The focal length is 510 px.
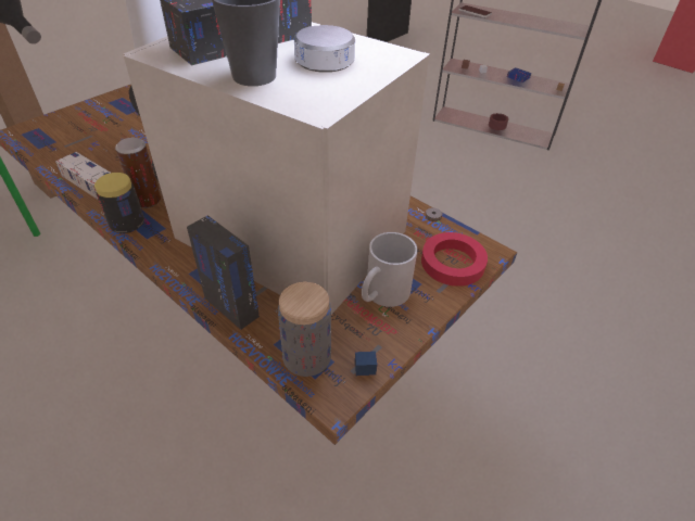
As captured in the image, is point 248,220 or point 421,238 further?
point 421,238

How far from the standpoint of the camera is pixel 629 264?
6.569 ft

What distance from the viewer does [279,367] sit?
2.511ft

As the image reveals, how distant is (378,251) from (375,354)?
0.187m

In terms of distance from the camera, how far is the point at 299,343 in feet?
2.275

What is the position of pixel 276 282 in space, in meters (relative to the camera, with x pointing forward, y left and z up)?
(0.853, 0.119, -0.037)

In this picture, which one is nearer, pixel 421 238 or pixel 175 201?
pixel 175 201

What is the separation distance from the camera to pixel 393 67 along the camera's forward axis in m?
0.717

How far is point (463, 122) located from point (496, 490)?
1.950 meters

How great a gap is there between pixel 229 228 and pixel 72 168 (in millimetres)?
453

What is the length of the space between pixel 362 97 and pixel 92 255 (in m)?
1.659

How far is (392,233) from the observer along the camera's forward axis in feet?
2.756

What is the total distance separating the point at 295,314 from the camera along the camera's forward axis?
2.180 ft

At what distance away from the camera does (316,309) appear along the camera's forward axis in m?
0.671

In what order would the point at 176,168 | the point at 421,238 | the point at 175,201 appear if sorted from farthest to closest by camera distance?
1. the point at 421,238
2. the point at 175,201
3. the point at 176,168

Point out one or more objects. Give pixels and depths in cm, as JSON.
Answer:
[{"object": "jar", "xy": [305, 328], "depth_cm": 67.2}, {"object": "box", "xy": [224, 270], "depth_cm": 73.3}, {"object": "block", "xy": [365, 364], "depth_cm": 74.1}, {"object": "mug", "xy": [390, 276], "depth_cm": 80.5}]

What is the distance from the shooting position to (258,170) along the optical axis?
704 mm

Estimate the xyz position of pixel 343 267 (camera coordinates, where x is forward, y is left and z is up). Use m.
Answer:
(0.804, 0.006, -0.011)
